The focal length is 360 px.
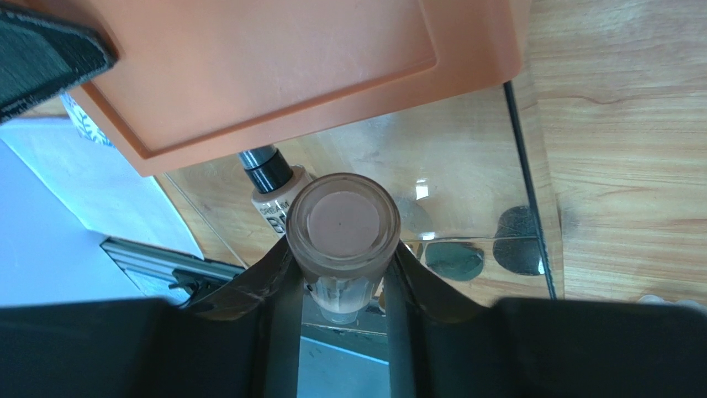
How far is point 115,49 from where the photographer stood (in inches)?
4.85

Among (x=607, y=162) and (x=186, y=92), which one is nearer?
(x=186, y=92)

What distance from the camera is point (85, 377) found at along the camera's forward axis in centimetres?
3.0

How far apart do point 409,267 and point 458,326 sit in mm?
54

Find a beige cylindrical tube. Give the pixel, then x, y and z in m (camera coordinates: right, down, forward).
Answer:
(343,223), at (-0.002, 0.007, 0.104)

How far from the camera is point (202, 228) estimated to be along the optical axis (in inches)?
19.65

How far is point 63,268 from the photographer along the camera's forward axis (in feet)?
2.229

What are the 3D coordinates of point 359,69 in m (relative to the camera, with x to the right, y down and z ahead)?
(0.003, -0.033, 0.092)

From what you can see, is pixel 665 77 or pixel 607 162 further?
pixel 607 162

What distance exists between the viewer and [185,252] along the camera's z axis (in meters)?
0.577

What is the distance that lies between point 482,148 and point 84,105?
231 mm

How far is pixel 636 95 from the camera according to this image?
0.642ft

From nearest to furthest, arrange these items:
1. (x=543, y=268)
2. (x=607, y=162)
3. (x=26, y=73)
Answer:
(x=26, y=73) → (x=607, y=162) → (x=543, y=268)

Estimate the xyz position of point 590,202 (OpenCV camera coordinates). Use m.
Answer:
(0.169, 0.003, 0.247)

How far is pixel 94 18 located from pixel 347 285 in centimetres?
12.1

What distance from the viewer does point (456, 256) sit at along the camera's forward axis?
0.326m

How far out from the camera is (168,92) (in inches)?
5.00

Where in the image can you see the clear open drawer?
[531,157]

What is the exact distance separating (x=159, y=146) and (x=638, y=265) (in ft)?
1.069
